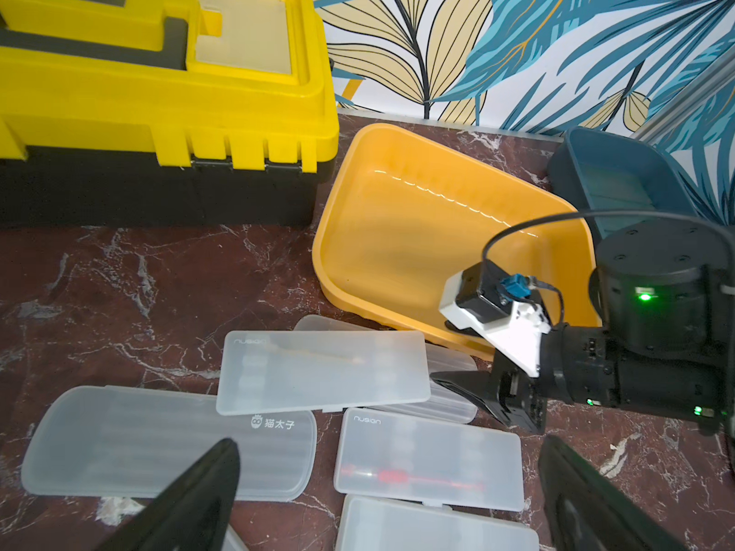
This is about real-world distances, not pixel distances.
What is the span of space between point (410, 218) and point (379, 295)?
0.128 metres

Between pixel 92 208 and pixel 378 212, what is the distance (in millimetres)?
307

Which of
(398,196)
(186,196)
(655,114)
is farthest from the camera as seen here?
(655,114)

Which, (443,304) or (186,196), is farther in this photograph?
(186,196)

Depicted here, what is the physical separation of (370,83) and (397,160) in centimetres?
15.4

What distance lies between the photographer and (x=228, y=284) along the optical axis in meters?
0.356

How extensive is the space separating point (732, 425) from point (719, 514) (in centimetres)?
38.7

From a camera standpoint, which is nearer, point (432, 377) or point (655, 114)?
point (432, 377)

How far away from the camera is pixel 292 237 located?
15.65 inches

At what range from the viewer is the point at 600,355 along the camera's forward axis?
8.59 inches

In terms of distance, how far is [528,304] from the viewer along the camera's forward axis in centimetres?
24.2

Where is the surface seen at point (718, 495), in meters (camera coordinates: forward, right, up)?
(0.383, 0.472, -0.277)

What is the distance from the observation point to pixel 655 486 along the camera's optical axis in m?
0.368

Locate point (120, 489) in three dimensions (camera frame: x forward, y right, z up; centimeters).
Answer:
(26.0, -19.6, -15.9)

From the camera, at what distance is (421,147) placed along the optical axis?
16.68 inches

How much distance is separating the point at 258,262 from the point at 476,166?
1.038 ft

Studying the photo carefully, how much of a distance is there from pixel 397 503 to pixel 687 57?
0.847 meters

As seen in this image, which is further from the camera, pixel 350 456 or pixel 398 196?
pixel 398 196

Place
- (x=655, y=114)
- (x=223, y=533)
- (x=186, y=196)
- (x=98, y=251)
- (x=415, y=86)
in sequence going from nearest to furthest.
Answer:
(x=223, y=533)
(x=186, y=196)
(x=98, y=251)
(x=415, y=86)
(x=655, y=114)

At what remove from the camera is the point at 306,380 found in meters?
0.292

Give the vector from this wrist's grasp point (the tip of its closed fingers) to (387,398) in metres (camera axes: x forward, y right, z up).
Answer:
(0.209, 0.014, -0.064)

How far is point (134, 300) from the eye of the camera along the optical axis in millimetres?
330

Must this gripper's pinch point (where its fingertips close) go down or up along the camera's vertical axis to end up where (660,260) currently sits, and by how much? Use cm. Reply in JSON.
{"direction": "up", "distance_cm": 5.8}

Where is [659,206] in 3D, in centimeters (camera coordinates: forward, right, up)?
(54.9, 55.6, 12.3)

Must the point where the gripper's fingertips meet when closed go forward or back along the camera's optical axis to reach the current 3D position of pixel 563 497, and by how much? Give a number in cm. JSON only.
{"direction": "back", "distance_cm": 1.7}

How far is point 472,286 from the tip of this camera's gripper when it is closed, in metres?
0.150

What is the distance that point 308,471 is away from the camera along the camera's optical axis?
289 mm
